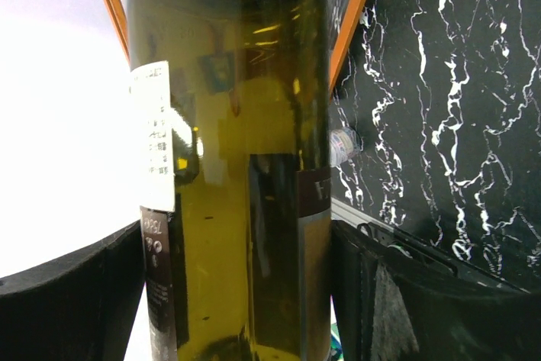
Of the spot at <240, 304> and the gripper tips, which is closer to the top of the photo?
the gripper tips

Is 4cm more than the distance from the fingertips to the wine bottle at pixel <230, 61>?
no

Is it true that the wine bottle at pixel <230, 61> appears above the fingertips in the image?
yes

